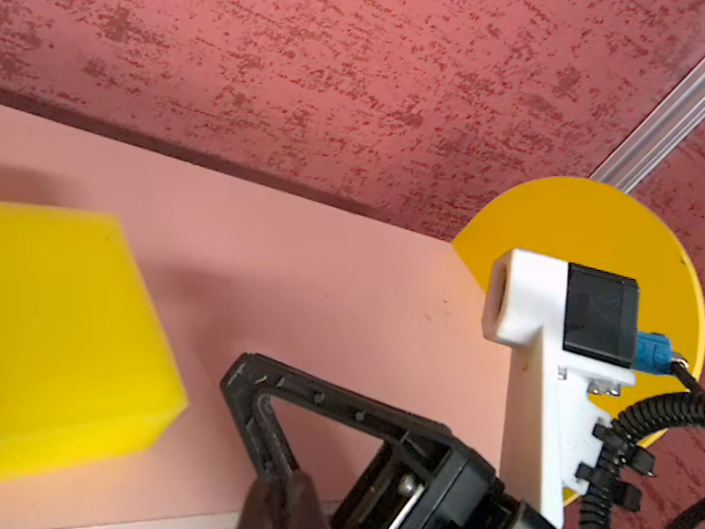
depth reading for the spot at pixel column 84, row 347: 20.0 cm
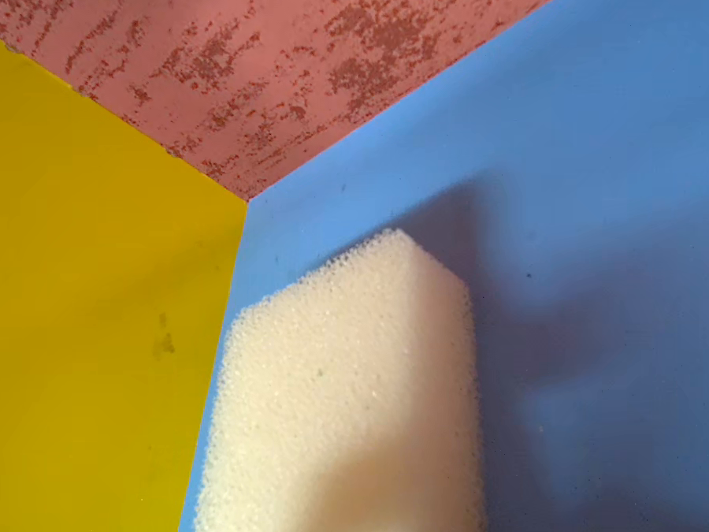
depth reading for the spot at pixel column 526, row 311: 12.1 cm
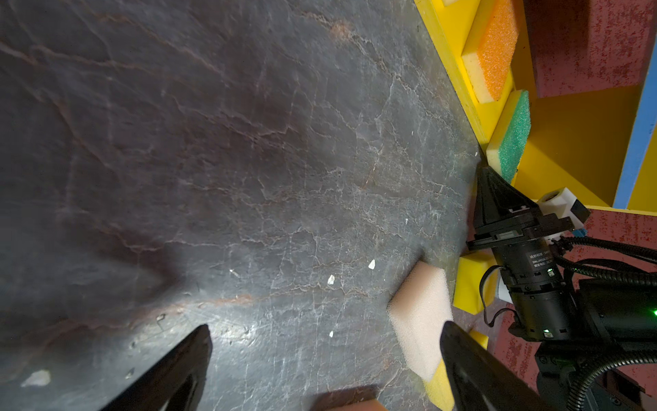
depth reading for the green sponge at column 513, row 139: 33.1 cm
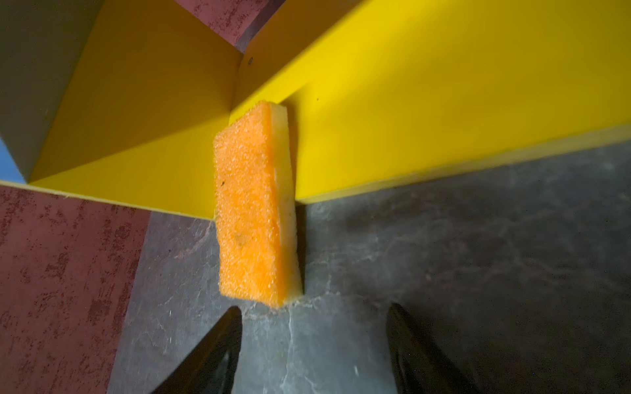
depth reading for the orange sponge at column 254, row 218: 14.0 cm
